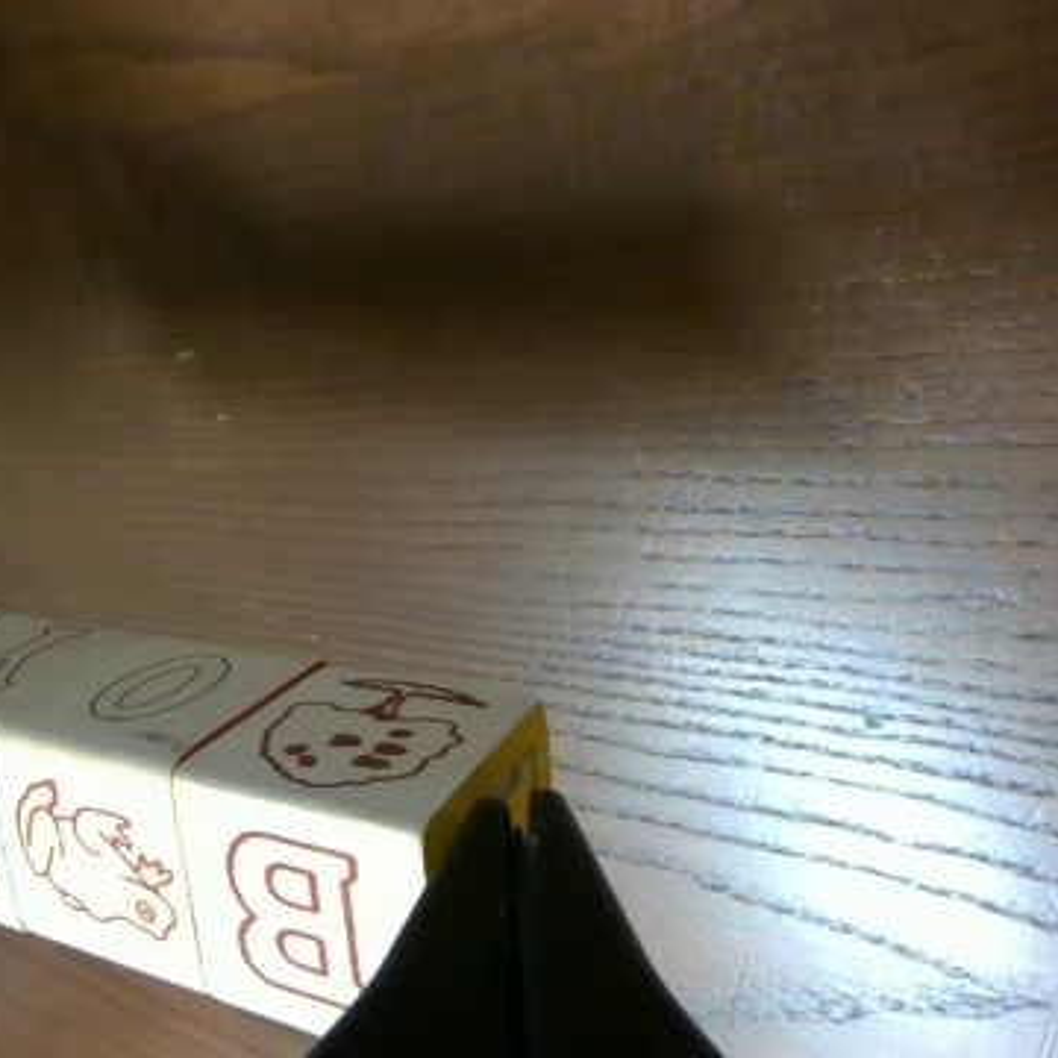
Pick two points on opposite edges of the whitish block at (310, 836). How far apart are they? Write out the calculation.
Real size: about 4.2 cm
Edge pixels: (201, 952), (455, 683)
Apparent size = sqrt((455 - 201)^2 + (952 - 683)^2) = 370 px
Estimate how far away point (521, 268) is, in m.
0.181
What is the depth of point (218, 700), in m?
0.120
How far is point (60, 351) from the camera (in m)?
0.247
